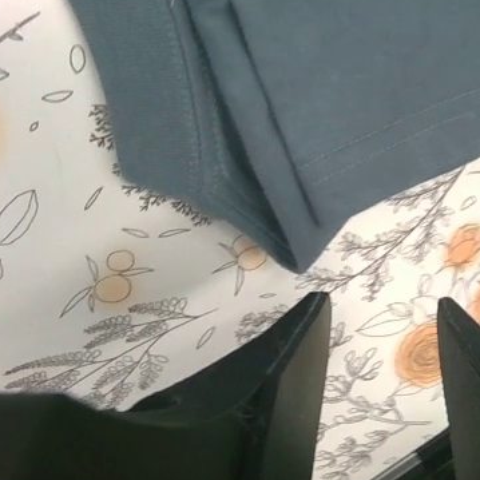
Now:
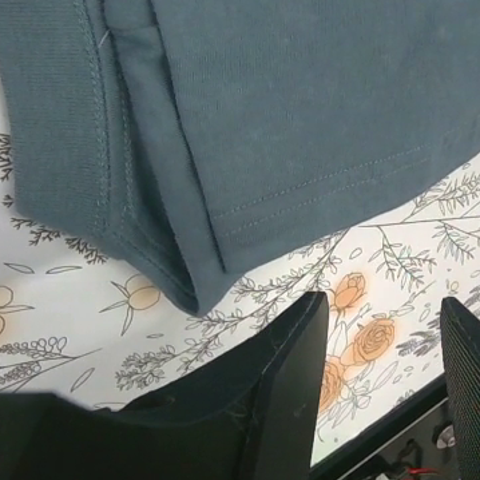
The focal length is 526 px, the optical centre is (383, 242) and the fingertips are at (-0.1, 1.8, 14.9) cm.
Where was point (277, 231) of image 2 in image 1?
[368, 177]
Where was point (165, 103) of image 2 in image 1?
[238, 53]
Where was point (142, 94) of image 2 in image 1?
[216, 47]
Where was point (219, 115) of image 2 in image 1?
[295, 59]
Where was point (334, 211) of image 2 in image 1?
[430, 153]
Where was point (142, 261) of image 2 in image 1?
[240, 219]
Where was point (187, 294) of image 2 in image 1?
[289, 252]
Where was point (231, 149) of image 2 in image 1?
[311, 93]
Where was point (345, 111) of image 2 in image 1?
[431, 38]
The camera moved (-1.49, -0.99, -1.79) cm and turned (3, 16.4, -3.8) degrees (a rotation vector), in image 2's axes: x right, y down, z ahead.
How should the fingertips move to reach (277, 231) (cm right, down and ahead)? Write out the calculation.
Same point in image 1: (368, 177)
Lens distortion: small
Corrected for the turn = (368, 177) rotated by (-3, -16.4, 3.8) degrees = (216, 196)
Shift in x = 216 - 277 = -61 px
Pixels from centre = 216 - 383 = -167 px
Depth = (focal length × move right - pixels from centre × move ahead) / shift = (526 × (-1.49) - (-167) × (-1.79)) / (-61) = (-783.74 - 298.93) / (-61) = -1082.67 / (-61) = 17.7 cm
Right of the camera = (x - centre x) × depth / focal length = (277 - 383) × 17.7 / 526 = -3.6 cm
Down from the camera = (y - centre y) × depth / focal length = (231 - 242) × 17.7 / 526 = -0.4 cm
From the fingertips = (right, down, depth) - fingertips = (-3.6, -0.4, 17.7) - (-0.1, 1.8, 14.9) = (-3.5, -2.2, 2.8) cm
Between the fingers? no
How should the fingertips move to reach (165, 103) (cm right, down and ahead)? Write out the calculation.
Same point in image 1: (238, 53)
Lens distortion: small
Corrected for the turn = (238, 53) rotated by (-3, -16.4, 3.8) degrees = (76, 46)
Shift in x = 76 - 165 = -89 px
Pixels from centre = 76 - 383 = -307 px
Depth = (focal length × move right - pixels from centre × move ahead) / shift = (526 × (-1.49) - (-307) × (-1.79)) / (-89) = (-783.74 - 549.53) / (-89) = -1333.27 / (-89) = 15.0 cm
Right of the camera = (x - centre x) × depth / focal length = (165 - 383) × 15.0 / 526 = -6.2 cm
Down from the camera = (y - centre y) × depth / focal length = (103 - 242) × 15.0 / 526 = -4.0 cm
From the fingertips = (right, down, depth) - fingertips = (-6.2, -4.0, 15.0) - (-0.1, 1.8, 14.9) = (-6.1, -5.8, 0.1) cm
Between the fingers? no
